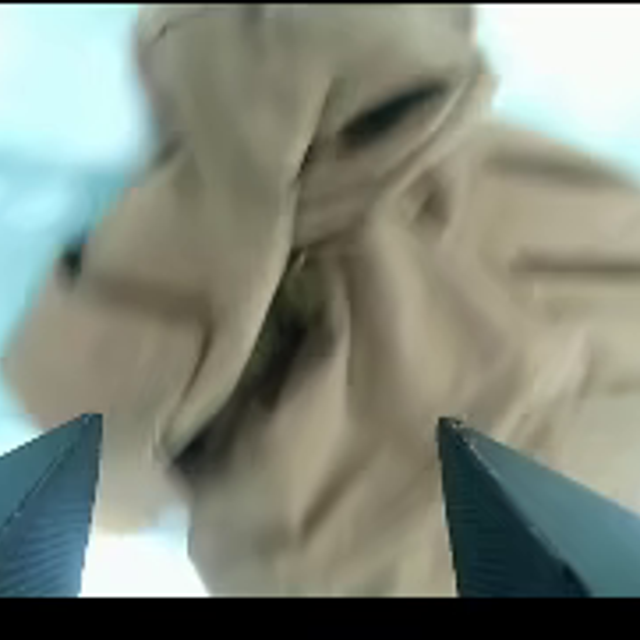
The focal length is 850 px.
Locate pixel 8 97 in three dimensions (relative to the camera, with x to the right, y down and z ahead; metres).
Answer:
(-0.094, -0.067, 0.251)

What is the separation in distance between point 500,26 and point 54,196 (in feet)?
0.664

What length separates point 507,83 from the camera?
1.215 ft

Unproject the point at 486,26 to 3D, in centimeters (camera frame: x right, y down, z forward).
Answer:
(6.9, -12.2, 35.4)

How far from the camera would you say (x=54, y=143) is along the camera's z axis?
0.864ft

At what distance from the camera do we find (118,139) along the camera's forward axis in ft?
0.904

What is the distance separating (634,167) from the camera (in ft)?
1.427

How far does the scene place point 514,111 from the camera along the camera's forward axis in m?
0.377

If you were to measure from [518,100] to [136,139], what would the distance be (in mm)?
181

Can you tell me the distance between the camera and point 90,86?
0.265 m

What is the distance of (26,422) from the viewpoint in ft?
0.918

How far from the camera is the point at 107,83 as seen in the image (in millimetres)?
269

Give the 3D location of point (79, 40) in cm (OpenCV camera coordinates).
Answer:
(-7.5, -8.7, 26.0)

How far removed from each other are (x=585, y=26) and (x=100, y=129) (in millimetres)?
236

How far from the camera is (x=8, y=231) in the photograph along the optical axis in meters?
0.262
